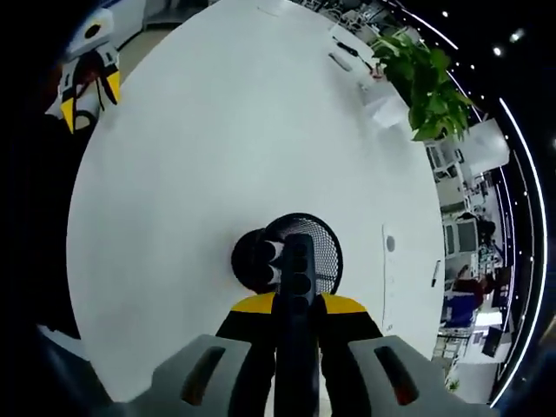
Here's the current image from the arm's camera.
[INFO] more remote of pixel x=375, y=205 and the dark laser pointer near x=297, y=287: Pixel x=375, y=205.
[INFO] more remote of pixel x=230, y=307 and pixel x=360, y=136: Pixel x=360, y=136.
[INFO] more remote of pixel x=409, y=113 and pixel x=202, y=307: Pixel x=409, y=113.
[INFO] pixel x=375, y=205 / the dark laser pointer near x=297, y=287 distance: 33 centimetres.
[INFO] pixel x=182, y=245 depth value: 18 centimetres.
